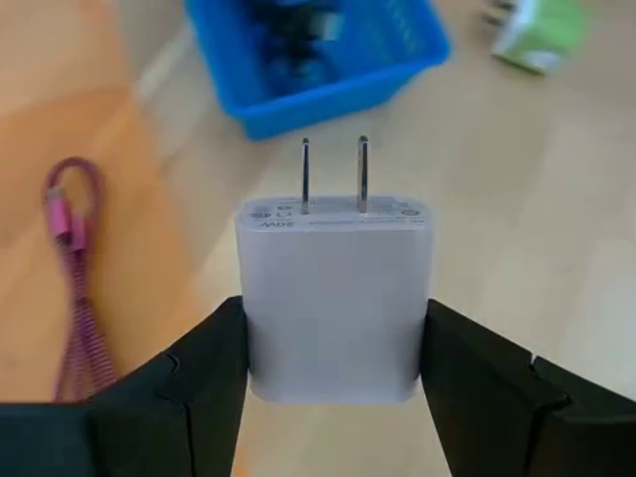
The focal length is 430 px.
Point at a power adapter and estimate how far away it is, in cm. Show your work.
Location: (335, 249)
Edges: (241, 269), (429, 269)
Apparent size = 429 − 241 = 188 px
True size ≈ 3.8 cm
Depth = focal length × true size ÷ apparent size = 430 × 3.8 ÷ 188 = 8.7 cm
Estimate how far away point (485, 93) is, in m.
0.268
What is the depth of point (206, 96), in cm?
25.5
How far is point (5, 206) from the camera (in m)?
0.231
